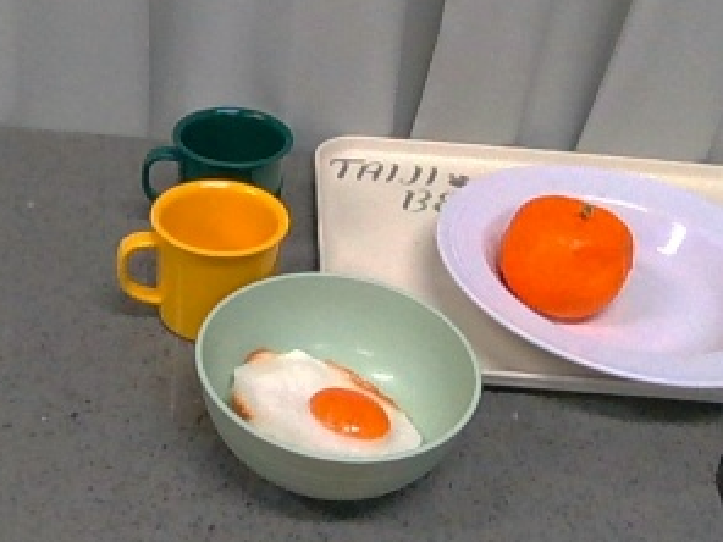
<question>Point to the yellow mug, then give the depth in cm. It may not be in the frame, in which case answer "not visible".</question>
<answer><206, 255>, 51.4 centimetres</answer>
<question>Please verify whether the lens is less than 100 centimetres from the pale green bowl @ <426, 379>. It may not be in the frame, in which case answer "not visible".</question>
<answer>Yes.</answer>
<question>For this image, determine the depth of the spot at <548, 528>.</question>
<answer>47.5 centimetres.</answer>
